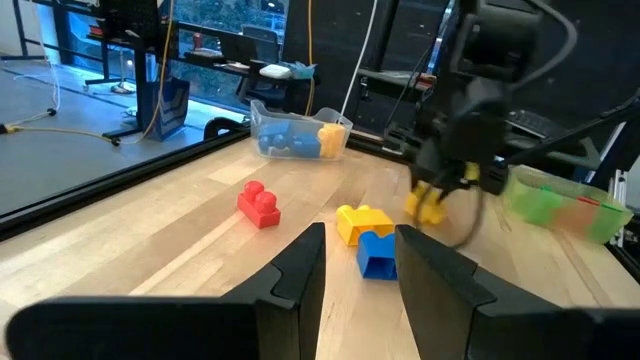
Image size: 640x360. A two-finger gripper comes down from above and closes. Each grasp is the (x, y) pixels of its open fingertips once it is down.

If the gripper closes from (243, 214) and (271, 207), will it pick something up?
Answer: Yes

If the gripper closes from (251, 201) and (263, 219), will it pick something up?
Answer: No

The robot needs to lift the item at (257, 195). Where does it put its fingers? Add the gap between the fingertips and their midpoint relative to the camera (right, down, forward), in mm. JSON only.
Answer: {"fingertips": [[232, 200], [286, 217]], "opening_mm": 80, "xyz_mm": [-86, 34, 439]}

